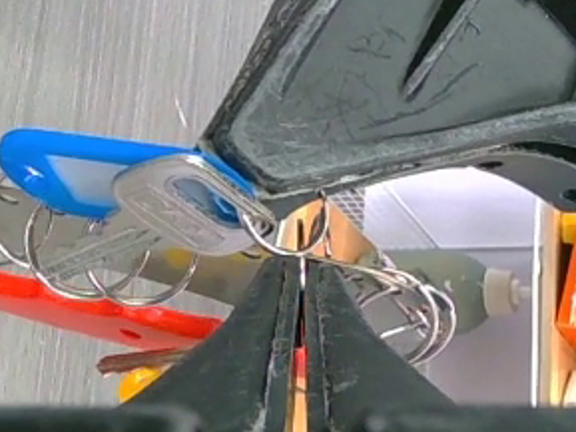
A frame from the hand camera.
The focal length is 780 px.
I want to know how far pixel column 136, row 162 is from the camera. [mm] The camera is 121 millimetres from pixel column 136, row 162.
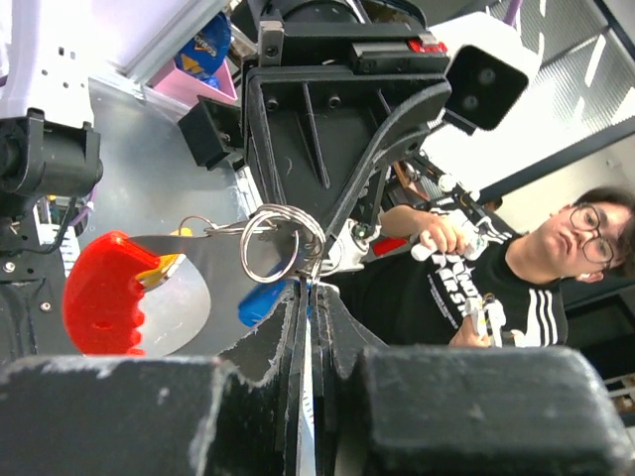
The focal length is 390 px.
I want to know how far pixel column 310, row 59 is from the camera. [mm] The camera is 182 millimetres from pixel column 310, row 59.
